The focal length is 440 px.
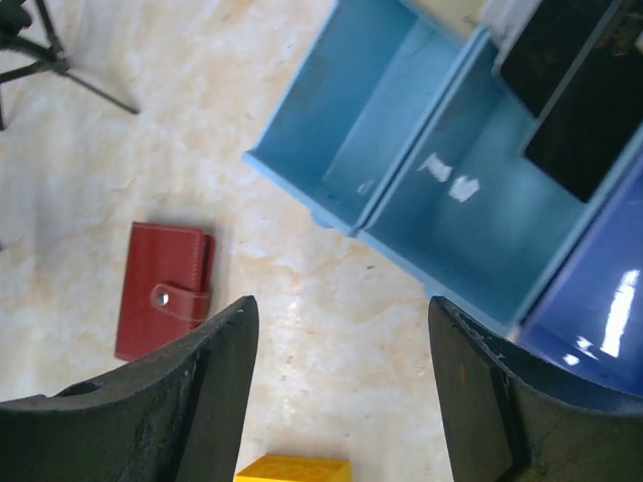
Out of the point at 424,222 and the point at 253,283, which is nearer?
the point at 424,222

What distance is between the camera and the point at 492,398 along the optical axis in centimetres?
8.1

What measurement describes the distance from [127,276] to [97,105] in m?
0.162

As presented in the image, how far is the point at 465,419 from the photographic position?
0.100m

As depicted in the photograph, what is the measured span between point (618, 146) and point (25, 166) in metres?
0.486

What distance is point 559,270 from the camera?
0.514ft

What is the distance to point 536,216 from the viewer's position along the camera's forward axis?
22.3cm

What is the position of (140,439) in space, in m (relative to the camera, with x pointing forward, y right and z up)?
(0.066, -0.027, -0.030)

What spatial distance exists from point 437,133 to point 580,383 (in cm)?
13.2

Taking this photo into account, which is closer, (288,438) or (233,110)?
(288,438)

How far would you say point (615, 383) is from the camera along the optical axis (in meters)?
0.195

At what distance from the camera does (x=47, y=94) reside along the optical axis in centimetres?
42.6

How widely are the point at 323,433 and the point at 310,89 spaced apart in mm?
207

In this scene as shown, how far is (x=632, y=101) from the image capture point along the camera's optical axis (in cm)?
18.0

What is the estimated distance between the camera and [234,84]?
1.067 ft

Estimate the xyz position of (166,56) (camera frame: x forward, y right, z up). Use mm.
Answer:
(359, -124, 148)

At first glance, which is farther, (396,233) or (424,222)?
(424,222)
